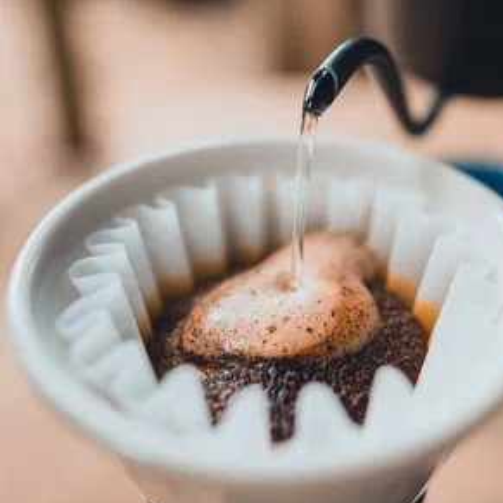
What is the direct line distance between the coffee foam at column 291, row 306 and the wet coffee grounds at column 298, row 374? 2.0 cm
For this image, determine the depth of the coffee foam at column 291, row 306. 34.9 cm
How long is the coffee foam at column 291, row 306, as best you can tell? 5.3 cm
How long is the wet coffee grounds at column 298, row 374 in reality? 6.6 cm
